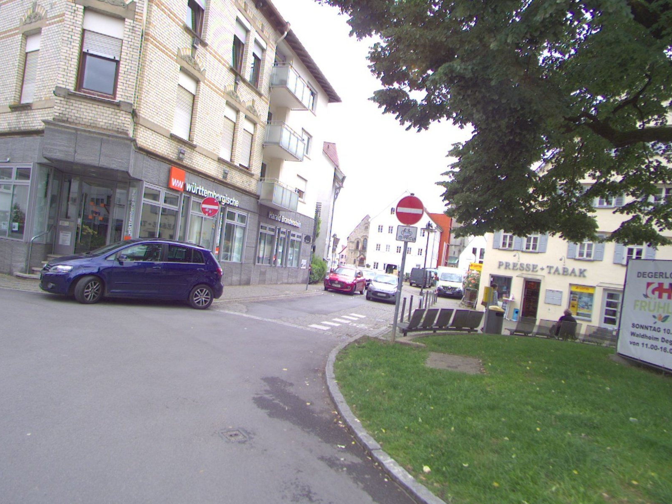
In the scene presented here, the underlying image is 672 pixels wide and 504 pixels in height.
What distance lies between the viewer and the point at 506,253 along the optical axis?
24.2 meters

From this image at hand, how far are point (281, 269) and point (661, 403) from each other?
18.6 meters

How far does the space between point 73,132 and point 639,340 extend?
13.2m

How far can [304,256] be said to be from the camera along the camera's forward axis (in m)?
25.4

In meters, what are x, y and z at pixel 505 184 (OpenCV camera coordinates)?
(3.61, -1.39, 9.11)

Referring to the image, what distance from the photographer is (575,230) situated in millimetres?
12297

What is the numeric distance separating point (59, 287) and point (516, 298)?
22028 mm

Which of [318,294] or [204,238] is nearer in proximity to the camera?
[204,238]

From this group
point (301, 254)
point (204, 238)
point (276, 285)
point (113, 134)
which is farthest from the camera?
point (301, 254)

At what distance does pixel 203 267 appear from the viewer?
10.3 meters

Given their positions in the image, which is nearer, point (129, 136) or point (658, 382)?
point (658, 382)

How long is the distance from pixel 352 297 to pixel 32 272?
14.5 meters

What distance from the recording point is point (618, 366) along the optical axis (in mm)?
7382

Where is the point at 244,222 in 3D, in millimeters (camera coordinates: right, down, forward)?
(-4070, -1247, 18136)

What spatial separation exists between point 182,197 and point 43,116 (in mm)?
4329

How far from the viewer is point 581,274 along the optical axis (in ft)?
70.8

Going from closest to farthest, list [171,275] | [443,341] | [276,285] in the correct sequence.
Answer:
[443,341], [171,275], [276,285]

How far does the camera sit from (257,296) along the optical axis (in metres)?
15.1

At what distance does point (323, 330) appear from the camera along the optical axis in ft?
33.7

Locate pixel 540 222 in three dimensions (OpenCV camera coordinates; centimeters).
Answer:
(485, -66, 1018)

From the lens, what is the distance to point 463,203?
887 cm

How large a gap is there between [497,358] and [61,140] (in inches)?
434
